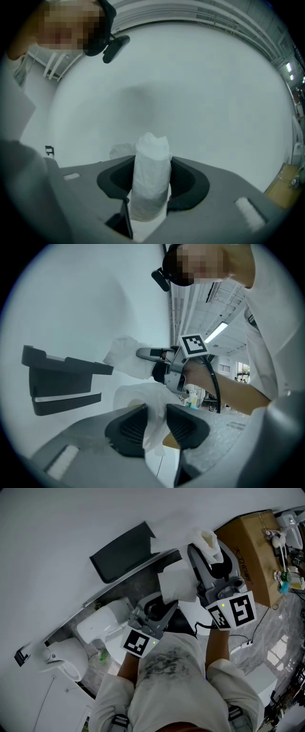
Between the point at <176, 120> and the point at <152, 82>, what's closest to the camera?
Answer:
point at <176, 120>
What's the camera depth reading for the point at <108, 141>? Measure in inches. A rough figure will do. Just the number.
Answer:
10
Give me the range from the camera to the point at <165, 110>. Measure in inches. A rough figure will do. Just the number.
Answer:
9
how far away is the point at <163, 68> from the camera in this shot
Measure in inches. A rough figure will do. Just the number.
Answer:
11
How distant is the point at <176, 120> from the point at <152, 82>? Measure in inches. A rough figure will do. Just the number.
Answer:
7
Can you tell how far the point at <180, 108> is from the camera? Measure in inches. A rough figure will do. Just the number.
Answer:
9
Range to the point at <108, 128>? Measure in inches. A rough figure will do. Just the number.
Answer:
10
